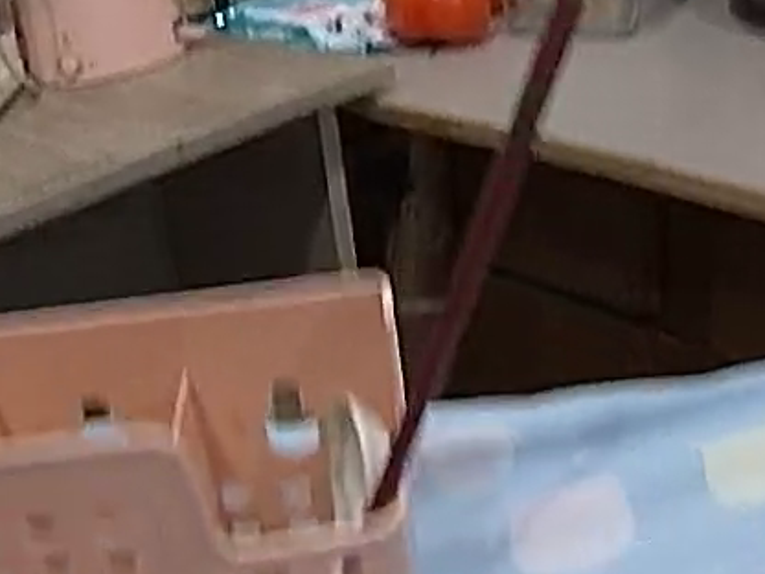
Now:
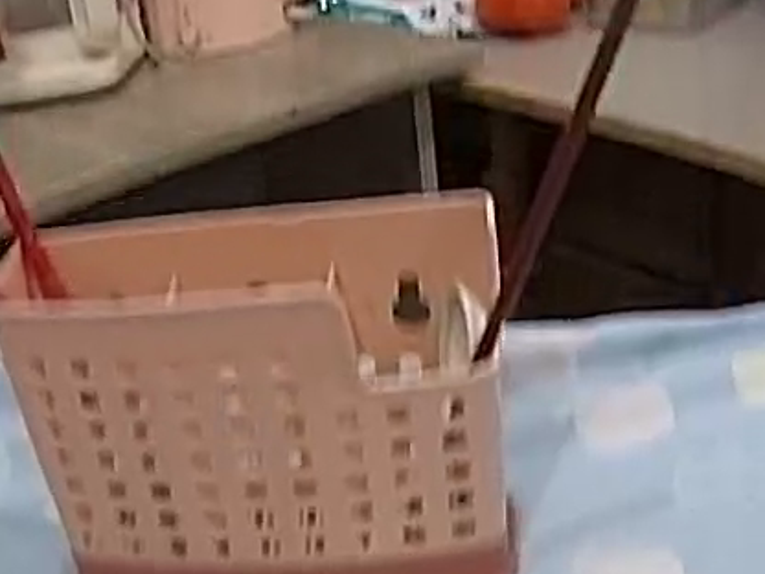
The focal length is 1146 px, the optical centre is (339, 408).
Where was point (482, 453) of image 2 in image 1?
out of view
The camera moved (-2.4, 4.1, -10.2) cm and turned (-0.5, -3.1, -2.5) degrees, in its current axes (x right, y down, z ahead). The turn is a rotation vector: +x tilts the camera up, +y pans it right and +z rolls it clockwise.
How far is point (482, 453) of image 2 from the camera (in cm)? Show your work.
In image 1: out of view, so can't triangulate
Depth ~ 41.8 cm
